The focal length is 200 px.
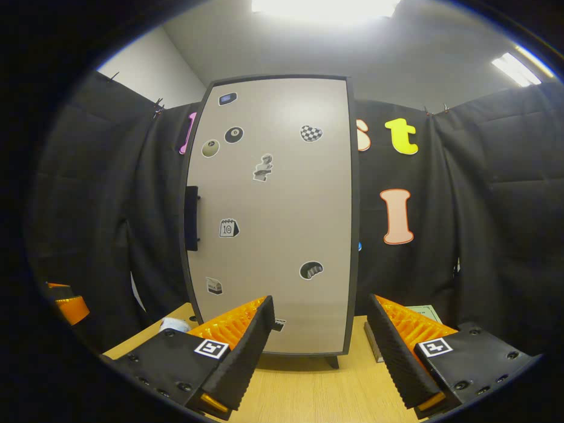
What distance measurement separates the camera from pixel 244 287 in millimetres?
371

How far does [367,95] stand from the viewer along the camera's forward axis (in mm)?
1164

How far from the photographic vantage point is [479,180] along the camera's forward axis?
46.2 centimetres

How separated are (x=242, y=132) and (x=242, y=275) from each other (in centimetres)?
34.2

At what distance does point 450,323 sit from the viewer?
45.0 cm

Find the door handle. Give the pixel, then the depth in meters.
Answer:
[192,218], 0.380 meters

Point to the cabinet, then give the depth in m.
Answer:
(270, 213), 0.376 m

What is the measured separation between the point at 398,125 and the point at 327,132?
2.597 feet

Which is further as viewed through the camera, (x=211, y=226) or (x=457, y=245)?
(x=457, y=245)

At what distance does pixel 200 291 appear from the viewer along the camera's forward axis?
1.224 ft

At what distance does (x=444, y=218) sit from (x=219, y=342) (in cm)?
97.0

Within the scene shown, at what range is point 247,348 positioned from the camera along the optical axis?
0.083 metres

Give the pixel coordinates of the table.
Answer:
(307, 395)

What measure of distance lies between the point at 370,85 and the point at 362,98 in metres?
0.611

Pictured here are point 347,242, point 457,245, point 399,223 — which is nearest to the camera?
point 347,242

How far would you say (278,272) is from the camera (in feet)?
1.206

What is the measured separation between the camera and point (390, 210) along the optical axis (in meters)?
0.834

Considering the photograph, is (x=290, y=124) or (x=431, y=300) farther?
(x=431, y=300)

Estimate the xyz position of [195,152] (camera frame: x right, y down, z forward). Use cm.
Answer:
(-20.6, -15.2, 39.9)

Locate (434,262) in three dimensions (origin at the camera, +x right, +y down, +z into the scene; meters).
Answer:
(0.704, 0.273, 0.664)
